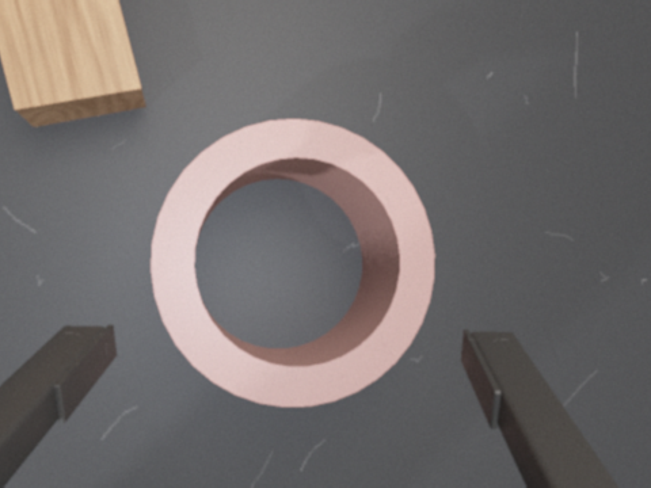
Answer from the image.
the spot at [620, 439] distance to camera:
28.3 cm.
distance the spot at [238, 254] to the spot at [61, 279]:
7.2 cm.
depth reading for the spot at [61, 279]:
22.4 cm.
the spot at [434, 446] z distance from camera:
25.8 cm.
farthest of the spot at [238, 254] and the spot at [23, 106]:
The spot at [238, 254].
